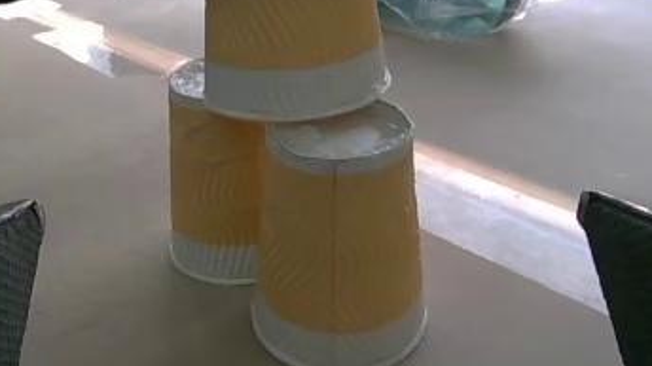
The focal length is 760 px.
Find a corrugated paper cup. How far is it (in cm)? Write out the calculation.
Position in the image: (340, 313)
Endpoints: (261, 247), (417, 235)
Apparent size = sqrt((417 - 261)**2 + (247 - 235)**2) = 156 px
Real size ~ 5.7 cm
Distance = focal length * real size / apparent size = 760 * 5.7 / 156 = 27.8 cm
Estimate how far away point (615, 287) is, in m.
0.091
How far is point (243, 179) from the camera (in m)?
0.317
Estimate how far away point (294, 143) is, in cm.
26.3
